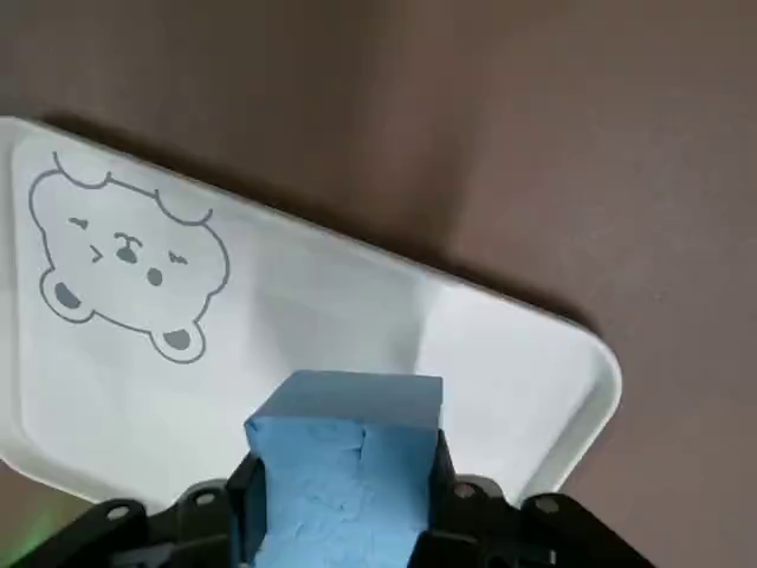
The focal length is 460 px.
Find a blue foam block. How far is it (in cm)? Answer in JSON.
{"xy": [345, 440], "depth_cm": 12.9}
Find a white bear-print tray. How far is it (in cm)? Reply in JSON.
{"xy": [163, 298], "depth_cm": 22.7}
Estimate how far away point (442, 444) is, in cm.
13.6
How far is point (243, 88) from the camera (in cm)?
18.4
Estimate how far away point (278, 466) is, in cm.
13.1
